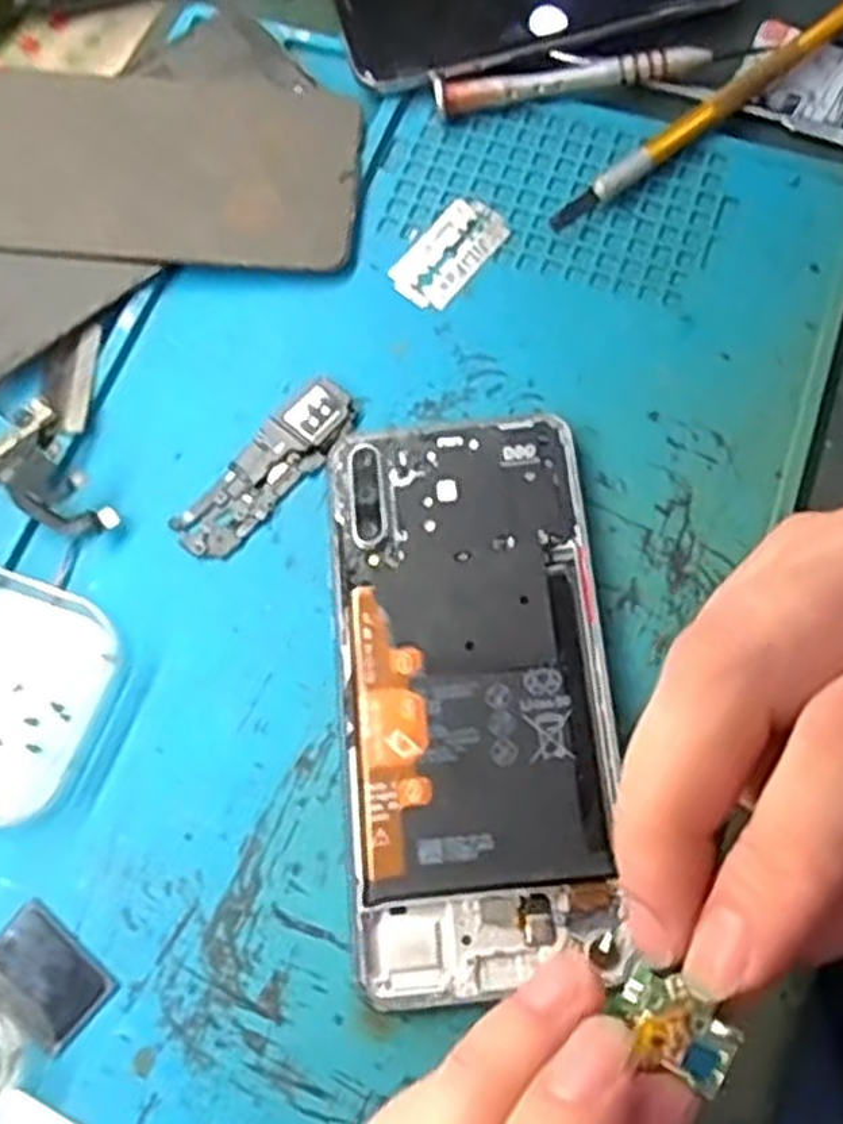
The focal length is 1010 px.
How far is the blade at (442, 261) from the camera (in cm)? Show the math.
Edges: (491, 207), (406, 299)
Actual size across the view ≈ 4.0 cm
Apparent size = √((491 − 406)² + (299 − 207)²) = 125 px
Distance = focal length × actual size / apparent size = 1010 × 4.0 / 125 = 32.3 cm
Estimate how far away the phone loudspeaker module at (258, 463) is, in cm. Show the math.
Edges: (345, 390), (185, 550)
Actual size across the view ≈ 6.7 cm
Apparent size = √((345 − 185)² + (550 − 390)²) = 226 px
Distance = focal length × actual size / apparent size = 1010 × 6.7 / 226 = 29.9 cm
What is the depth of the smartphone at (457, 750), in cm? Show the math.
Edges: (464, 425), (494, 1000)
Actual size across the view ≈ 15.5 cm
Apparent size = √((494 − 464)² + (1000 − 425)²) = 576 px
Distance = focal length × actual size / apparent size = 1010 × 15.5 / 576 = 27.2 cm
